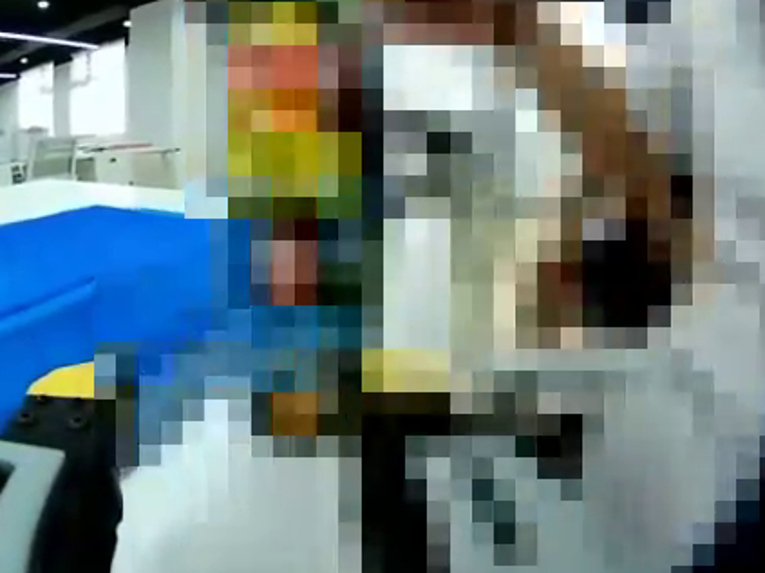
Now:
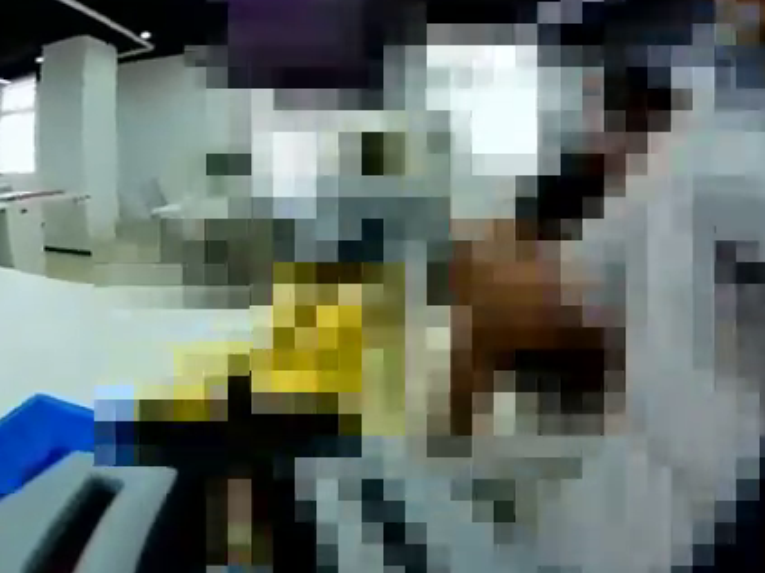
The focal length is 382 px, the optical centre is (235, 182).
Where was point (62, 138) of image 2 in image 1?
[152, 95]
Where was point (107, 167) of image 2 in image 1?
[197, 123]
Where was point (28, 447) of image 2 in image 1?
[71, 254]
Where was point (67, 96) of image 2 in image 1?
[157, 57]
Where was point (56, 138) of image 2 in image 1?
[146, 95]
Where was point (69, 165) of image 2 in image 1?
[159, 122]
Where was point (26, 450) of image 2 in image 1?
[68, 258]
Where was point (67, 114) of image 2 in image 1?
[157, 72]
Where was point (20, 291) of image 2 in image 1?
[101, 195]
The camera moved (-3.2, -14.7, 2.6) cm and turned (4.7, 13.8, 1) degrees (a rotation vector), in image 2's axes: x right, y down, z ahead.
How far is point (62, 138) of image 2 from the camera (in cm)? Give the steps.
Same point in image 1: (152, 95)
Lens distortion: too large to triangulate
Estimated depth: about 393.7 cm
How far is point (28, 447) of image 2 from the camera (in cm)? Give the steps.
Same point in image 1: (71, 254)
Lens distortion: too large to triangulate
Estimated depth: about 24.4 cm
